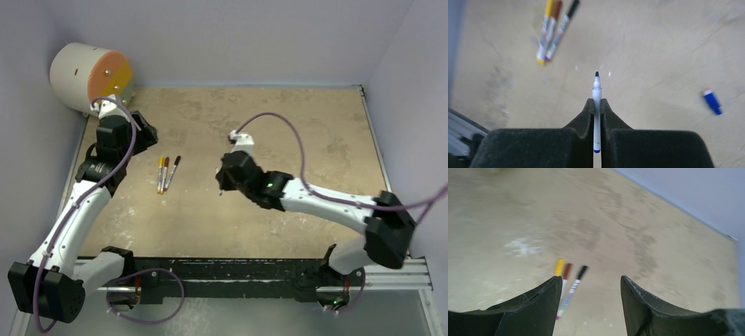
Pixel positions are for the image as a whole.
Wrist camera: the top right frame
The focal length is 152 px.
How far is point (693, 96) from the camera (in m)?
0.24
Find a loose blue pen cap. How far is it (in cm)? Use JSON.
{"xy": [712, 102], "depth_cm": 21.9}
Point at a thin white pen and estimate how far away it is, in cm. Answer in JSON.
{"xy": [597, 91], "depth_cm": 13.0}
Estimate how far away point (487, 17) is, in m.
0.40
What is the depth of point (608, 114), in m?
0.10
